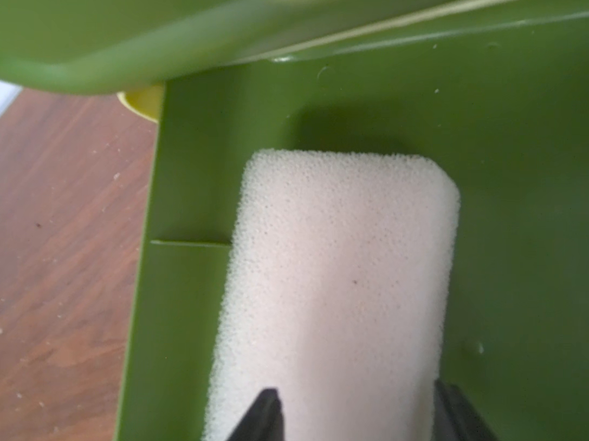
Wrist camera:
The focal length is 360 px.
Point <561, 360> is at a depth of 9.6cm.
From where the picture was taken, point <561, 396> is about 9.5cm away.
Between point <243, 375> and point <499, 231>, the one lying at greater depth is point <243, 375>.
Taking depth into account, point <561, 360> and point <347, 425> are 6.3cm apart.
